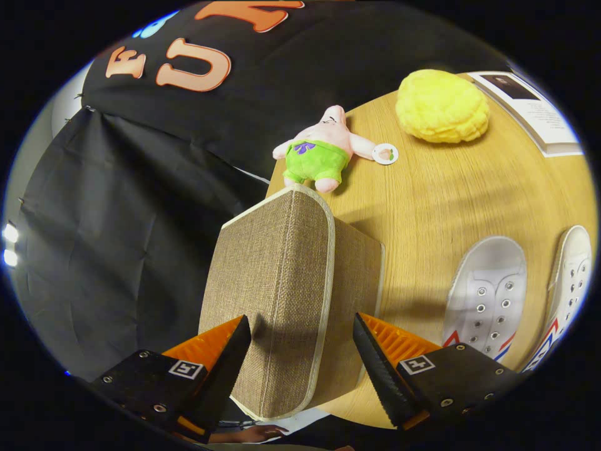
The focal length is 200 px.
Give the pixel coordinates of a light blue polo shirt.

I don't see the light blue polo shirt anywhere in the frame.

Can you see a round light-wood table? True or false?

true

the fluffy yellow ball further than 86 mm from cam
True or false?

true

